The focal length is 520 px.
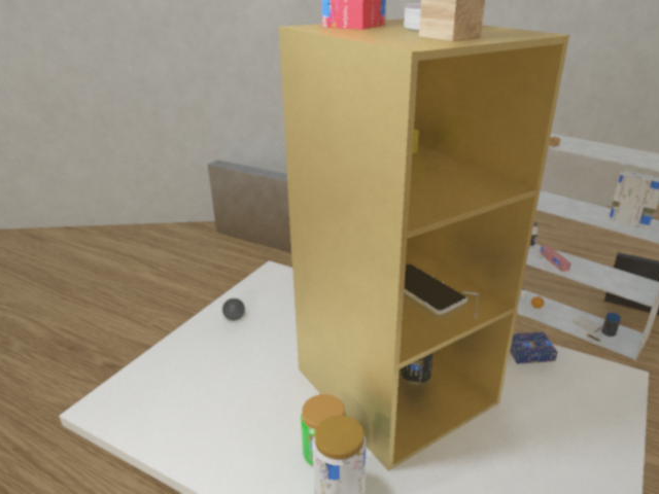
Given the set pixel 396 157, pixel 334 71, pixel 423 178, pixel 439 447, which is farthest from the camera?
pixel 439 447

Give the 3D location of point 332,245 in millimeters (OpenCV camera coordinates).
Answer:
(5, -3, 855)

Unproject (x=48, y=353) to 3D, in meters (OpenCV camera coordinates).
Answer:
(-1.251, 0.477, 2.393)

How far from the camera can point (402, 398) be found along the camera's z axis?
3.415 feet

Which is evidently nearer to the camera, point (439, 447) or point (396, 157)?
point (396, 157)

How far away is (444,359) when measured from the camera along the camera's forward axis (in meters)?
1.139

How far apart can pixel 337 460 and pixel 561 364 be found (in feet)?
2.033

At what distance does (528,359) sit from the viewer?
113.2 centimetres

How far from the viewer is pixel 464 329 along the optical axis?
2.845 feet

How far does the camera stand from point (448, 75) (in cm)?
90.6

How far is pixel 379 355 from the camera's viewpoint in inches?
32.30

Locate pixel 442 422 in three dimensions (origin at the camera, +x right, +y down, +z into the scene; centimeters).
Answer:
(21.5, 33.3, 98.4)

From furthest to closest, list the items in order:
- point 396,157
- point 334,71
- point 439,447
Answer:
point 439,447 → point 334,71 → point 396,157

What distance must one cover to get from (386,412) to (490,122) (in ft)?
1.657

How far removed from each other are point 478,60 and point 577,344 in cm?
192.3

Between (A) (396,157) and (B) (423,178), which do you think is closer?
(A) (396,157)

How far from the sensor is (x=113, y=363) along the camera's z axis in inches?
91.41

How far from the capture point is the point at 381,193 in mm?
698

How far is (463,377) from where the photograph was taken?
42.94 inches

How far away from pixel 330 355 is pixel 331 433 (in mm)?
202

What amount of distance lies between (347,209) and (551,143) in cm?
172.7

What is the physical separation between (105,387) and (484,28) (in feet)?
3.249
